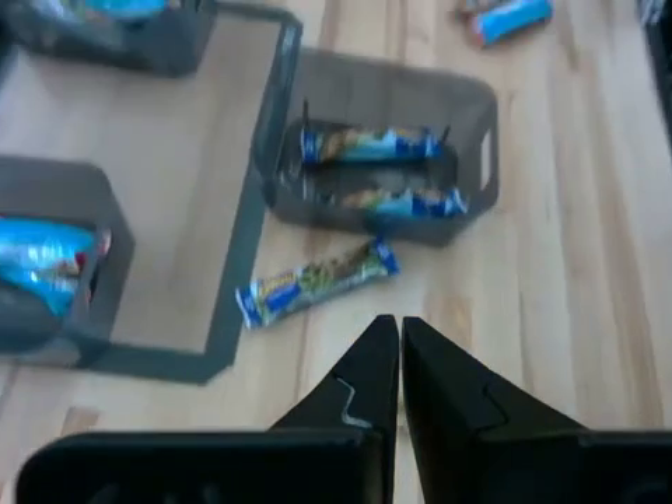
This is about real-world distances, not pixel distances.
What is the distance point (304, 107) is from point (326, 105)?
2.2cm

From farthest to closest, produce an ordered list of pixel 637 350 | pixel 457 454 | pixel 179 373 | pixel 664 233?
pixel 664 233 → pixel 637 350 → pixel 179 373 → pixel 457 454

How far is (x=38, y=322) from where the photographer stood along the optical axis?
0.358 meters

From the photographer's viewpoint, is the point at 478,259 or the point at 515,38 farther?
the point at 515,38

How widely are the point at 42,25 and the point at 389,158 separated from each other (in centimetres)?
34.7

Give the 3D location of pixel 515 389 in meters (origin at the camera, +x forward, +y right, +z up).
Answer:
(0.068, 0.028, -0.021)

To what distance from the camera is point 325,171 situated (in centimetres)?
43.3

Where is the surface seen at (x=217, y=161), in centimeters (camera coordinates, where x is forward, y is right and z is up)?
(43.4, -11.1, 8.5)

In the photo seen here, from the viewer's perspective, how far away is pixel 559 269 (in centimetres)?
41.4

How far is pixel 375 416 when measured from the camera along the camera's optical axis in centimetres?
6.1

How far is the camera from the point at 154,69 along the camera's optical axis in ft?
1.506

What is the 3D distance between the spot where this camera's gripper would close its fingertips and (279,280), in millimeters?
271

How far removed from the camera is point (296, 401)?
35.2 centimetres

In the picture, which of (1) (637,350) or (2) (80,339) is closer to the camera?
(2) (80,339)

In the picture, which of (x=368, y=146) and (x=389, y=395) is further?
(x=368, y=146)

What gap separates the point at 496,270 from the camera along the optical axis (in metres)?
0.409

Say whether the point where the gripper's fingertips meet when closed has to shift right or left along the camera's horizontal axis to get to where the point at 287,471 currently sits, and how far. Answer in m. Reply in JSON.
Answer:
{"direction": "left", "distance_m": 0.019}

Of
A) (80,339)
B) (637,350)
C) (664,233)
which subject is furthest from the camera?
(664,233)

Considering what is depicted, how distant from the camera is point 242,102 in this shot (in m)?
0.464

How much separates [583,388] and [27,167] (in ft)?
1.540

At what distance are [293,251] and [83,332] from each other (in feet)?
0.557

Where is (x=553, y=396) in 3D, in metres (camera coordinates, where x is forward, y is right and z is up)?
(0.367, 0.182, -0.121)

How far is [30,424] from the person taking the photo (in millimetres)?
333

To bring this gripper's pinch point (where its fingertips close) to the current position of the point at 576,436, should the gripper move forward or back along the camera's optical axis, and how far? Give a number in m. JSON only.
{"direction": "back", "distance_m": 0.073}

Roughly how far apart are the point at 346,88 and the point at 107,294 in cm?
27.4

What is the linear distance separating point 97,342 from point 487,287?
0.321 m

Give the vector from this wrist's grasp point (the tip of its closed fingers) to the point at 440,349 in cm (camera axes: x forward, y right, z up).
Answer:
(-2.4, 0.4, 0.2)
